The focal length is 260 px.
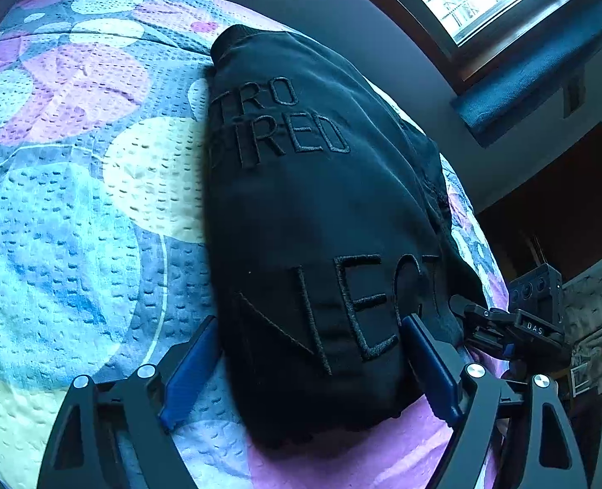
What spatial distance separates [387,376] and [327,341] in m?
0.030

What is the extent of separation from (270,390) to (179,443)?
45 mm

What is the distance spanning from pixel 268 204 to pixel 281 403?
7.5 cm

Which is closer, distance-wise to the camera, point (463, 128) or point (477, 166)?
point (463, 128)

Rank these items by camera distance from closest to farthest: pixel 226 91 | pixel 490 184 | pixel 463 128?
1. pixel 226 91
2. pixel 463 128
3. pixel 490 184

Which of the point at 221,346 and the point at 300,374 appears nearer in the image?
the point at 300,374

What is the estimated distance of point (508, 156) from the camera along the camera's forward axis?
4.010ft

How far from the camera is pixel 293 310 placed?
84 millimetres

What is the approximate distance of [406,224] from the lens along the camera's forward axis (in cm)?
12.5

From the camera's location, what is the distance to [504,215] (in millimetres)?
1577

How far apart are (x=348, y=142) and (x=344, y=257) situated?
64 millimetres

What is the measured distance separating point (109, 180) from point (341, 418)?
150mm

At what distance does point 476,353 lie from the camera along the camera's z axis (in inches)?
8.34

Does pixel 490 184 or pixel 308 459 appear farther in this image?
pixel 490 184

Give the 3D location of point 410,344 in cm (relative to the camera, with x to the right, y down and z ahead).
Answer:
(4.5, 4.1, 9.4)

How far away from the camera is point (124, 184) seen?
10.7 centimetres

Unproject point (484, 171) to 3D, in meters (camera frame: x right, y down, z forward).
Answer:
(1.183, -0.483, 1.313)

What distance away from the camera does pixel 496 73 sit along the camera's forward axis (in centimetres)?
63.7

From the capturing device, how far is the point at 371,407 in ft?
0.255

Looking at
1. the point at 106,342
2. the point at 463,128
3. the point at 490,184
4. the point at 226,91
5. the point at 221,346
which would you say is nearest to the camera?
the point at 106,342

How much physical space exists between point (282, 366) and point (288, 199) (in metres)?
0.061

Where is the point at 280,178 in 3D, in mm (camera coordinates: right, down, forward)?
(-8, -27, 103)

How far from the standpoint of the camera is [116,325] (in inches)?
3.09
